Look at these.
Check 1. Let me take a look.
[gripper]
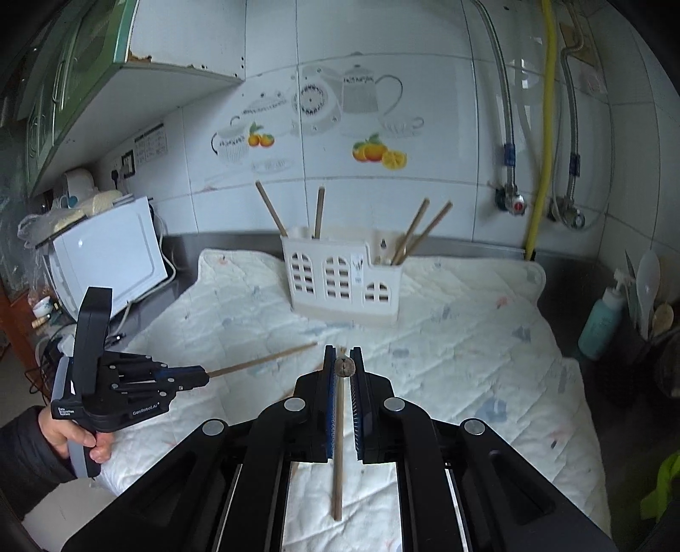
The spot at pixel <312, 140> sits 17.5 inches from the camera.
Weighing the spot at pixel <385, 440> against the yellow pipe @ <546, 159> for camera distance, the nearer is the spot at pixel <385, 440>.
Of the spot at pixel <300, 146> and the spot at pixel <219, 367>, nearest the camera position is the spot at pixel <219, 367>.
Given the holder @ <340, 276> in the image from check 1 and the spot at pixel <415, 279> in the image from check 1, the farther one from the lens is the spot at pixel <415, 279> in the image from check 1.
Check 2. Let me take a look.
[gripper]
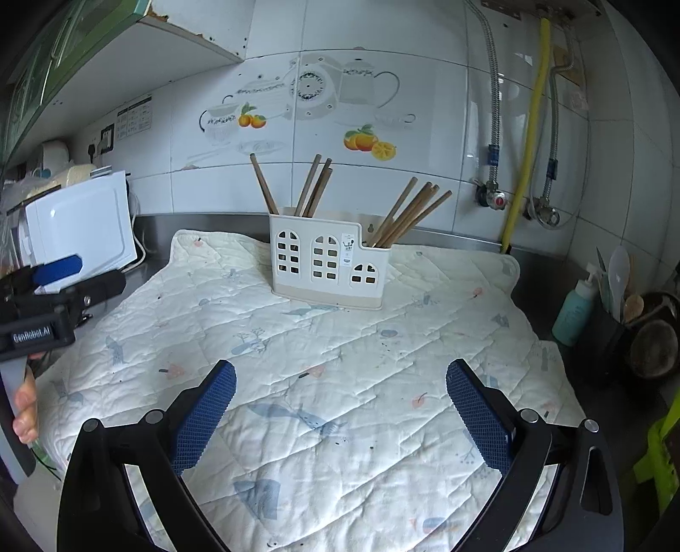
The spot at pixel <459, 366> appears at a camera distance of 3.9 inches.
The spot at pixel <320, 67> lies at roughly 14.6 inches from the camera.
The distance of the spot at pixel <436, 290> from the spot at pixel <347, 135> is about 13.7 inches.
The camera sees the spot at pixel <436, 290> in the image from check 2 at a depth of 19.6 inches.
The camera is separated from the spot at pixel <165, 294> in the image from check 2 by 16.6 inches.
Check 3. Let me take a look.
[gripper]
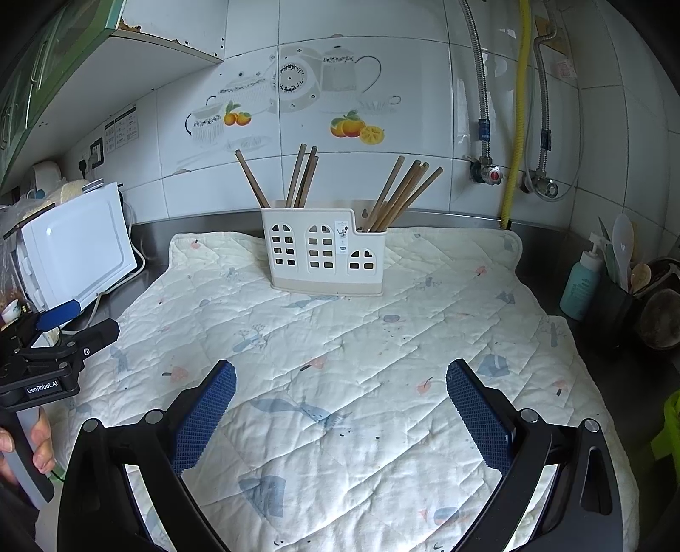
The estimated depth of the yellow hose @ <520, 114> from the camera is 12.0 inches.
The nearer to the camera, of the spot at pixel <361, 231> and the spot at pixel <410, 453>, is the spot at pixel <410, 453>.
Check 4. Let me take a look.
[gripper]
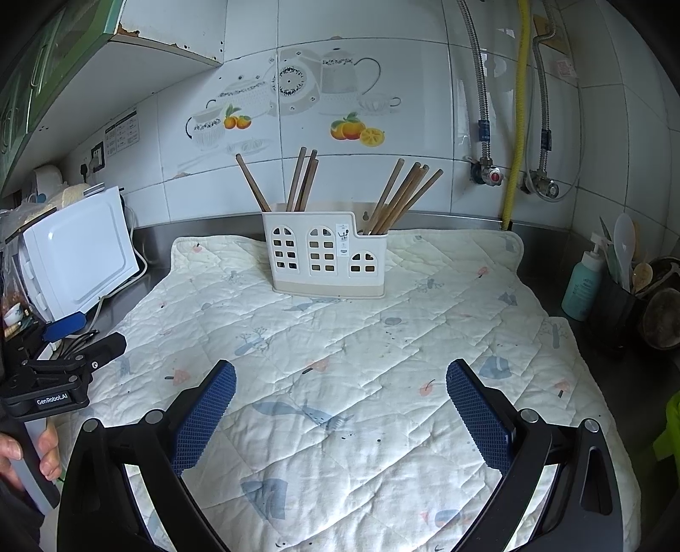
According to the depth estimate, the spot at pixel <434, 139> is 16.0 inches from the camera.
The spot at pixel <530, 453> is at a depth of 1.8 inches.
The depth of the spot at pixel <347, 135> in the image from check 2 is 17.1 inches.
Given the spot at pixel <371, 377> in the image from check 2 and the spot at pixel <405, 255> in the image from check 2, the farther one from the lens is the spot at pixel <405, 255> in the image from check 2.
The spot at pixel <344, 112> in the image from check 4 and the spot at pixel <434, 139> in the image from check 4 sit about 6.9 inches from each other.
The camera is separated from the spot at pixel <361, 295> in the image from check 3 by 16.6 inches.
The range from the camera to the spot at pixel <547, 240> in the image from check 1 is 15.5 inches.
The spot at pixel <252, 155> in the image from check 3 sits 18.3 inches from the camera.
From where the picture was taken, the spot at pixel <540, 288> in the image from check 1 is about 16.2 inches away.
